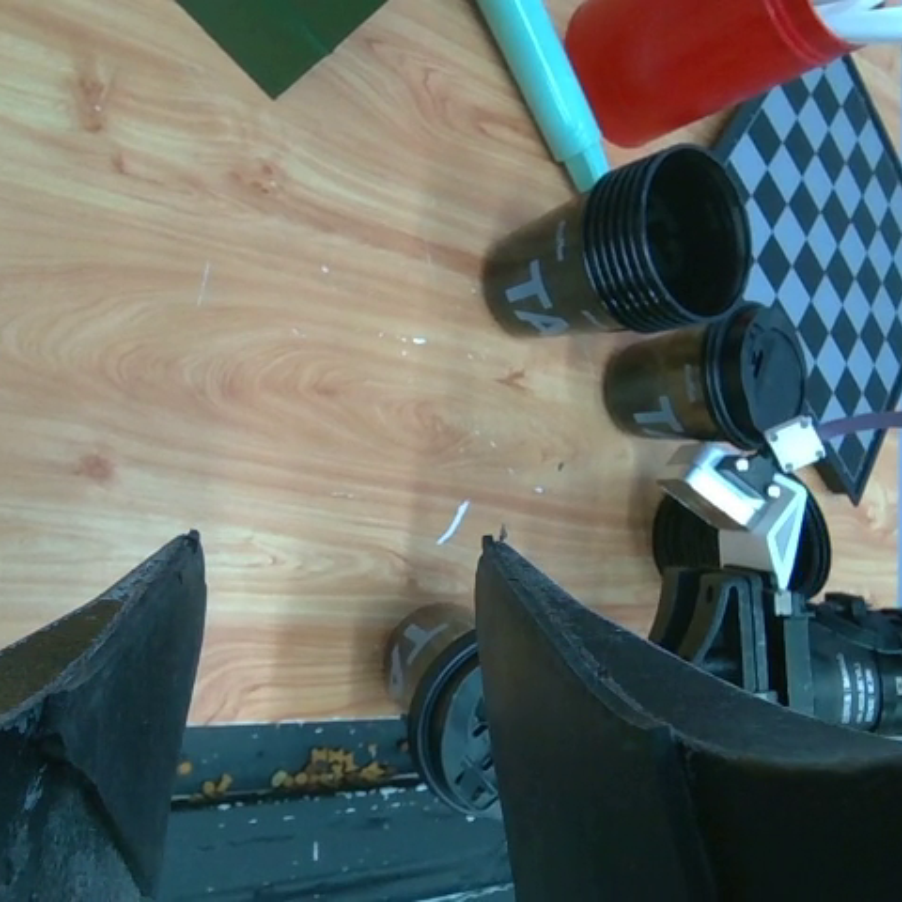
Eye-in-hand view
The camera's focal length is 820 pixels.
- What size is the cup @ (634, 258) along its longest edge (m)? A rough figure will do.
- 0.14 metres
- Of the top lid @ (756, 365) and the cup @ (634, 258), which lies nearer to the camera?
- the cup
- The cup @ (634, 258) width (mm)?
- 76 millimetres
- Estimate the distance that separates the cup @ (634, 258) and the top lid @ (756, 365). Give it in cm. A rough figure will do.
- 14 centimetres
